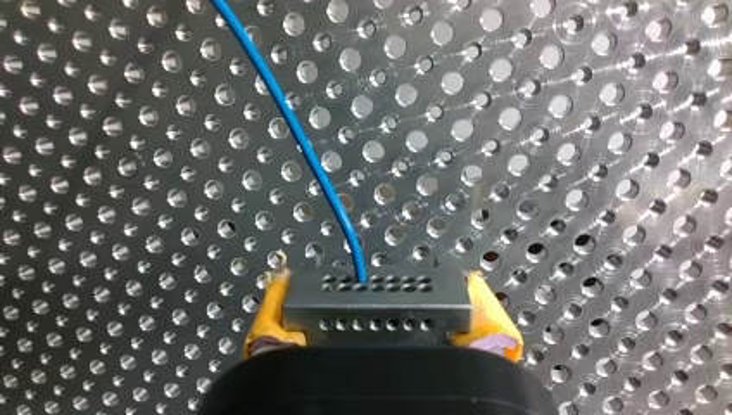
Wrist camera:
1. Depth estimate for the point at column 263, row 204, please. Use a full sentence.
From the lens, the point at column 263, row 204 is about 24.8 centimeters away.
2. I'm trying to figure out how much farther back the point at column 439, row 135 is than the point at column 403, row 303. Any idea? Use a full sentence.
The difference in camera distance, the point at column 439, row 135 minus the point at column 403, row 303, is 11.4 centimeters.
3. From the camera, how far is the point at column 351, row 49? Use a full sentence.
Seen from the camera, the point at column 351, row 49 lies at a depth of 22.2 centimeters.
